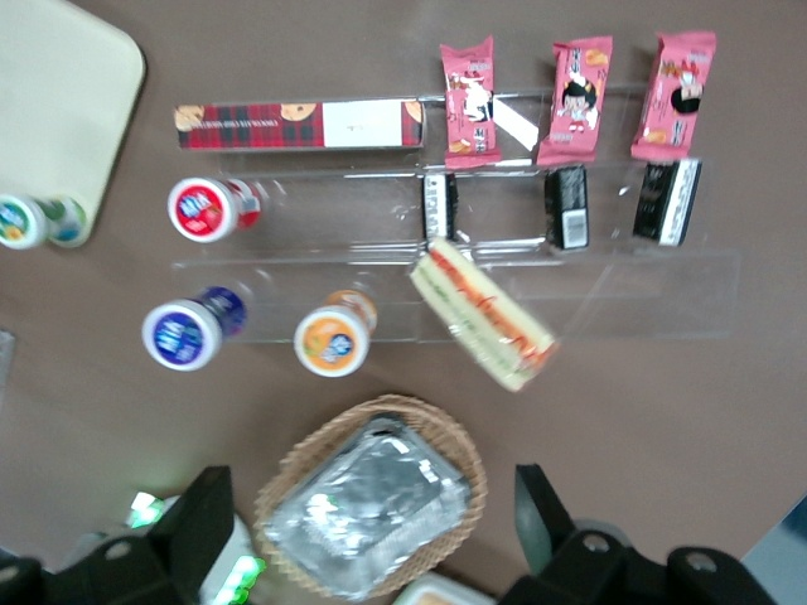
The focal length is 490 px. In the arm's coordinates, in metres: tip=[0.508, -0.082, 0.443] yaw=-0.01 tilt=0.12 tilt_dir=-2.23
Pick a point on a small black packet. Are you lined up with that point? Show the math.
Small black packet: pixel (671, 183)
Spot straight below the gripper: (422, 293)
Gap right in the picture ≈ 0.216 m
Gap up in the picture ≈ 0.089 m
Picture right, in the arm's axes = (cos(yaw), sin(yaw)) = (cos(-0.01), sin(-0.01)) = (1.000, -0.010)
Picture up, in the arm's axes = (-sin(yaw), cos(yaw)) = (0.010, 1.000)
Move = gap right × picture right + gap up × picture up = 0.216 × (1.000, -0.010) + 0.089 × (0.010, 1.000) = (0.217, 0.087) m
Target = tip + move = (0.508, -0.082) + (0.217, 0.087) = (0.725, 0.005) m
Distance to move = √(0.217² + 0.087²) = 0.234 m
Lined up (within 0.02 m)? 0.234 ≥ 0.02, so no
